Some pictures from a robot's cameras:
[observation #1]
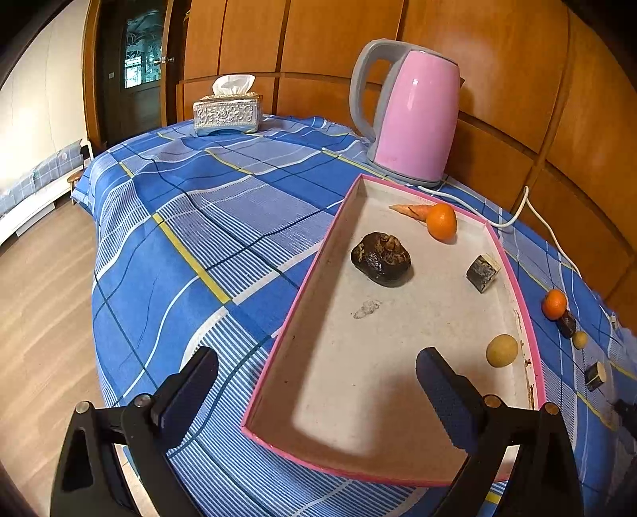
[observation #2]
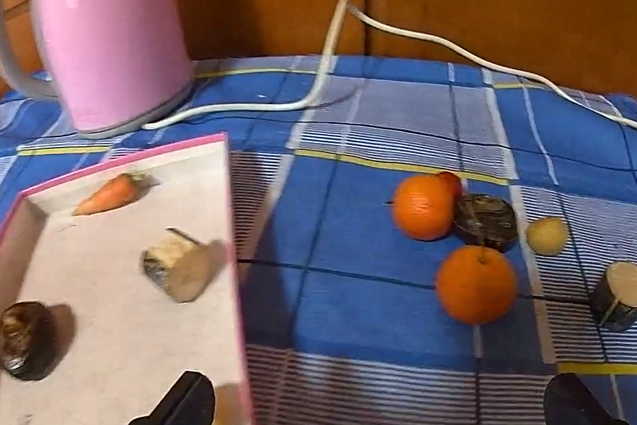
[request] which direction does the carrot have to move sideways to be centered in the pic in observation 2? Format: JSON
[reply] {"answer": "right"}
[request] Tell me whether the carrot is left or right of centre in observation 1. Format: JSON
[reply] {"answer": "right"}
